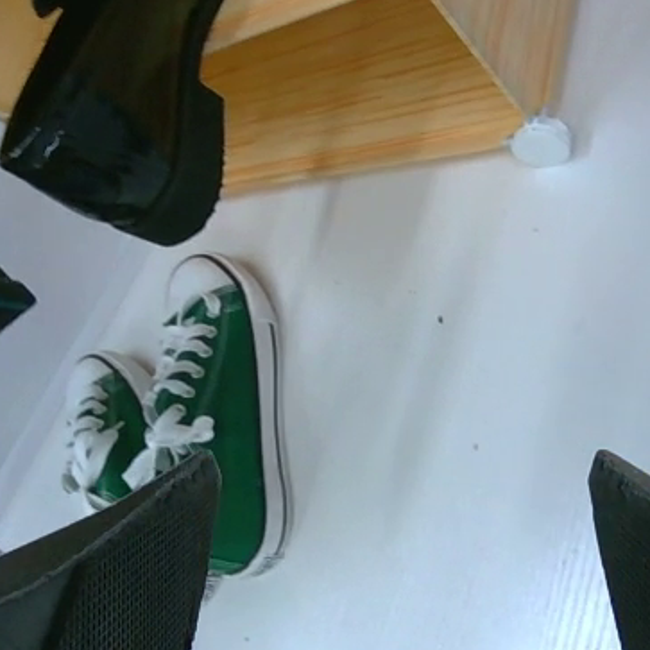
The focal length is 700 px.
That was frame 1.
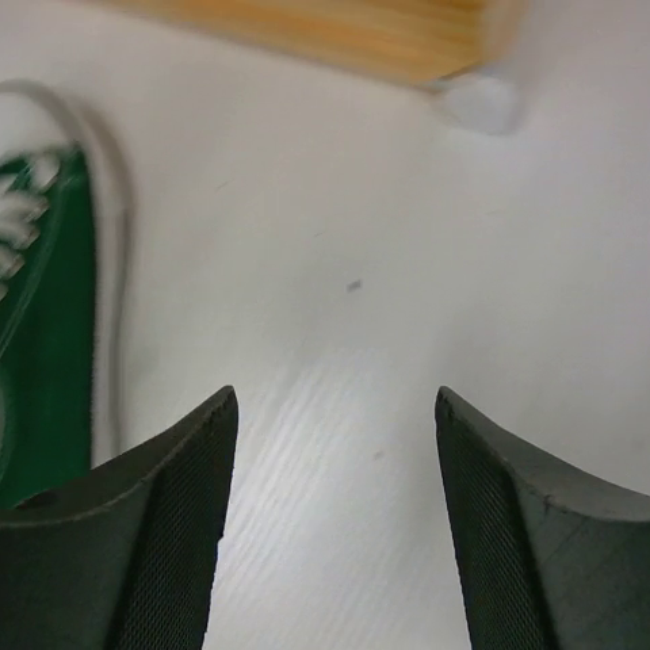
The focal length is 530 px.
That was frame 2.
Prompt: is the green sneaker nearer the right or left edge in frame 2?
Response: left

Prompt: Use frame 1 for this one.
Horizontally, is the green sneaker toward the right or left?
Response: left

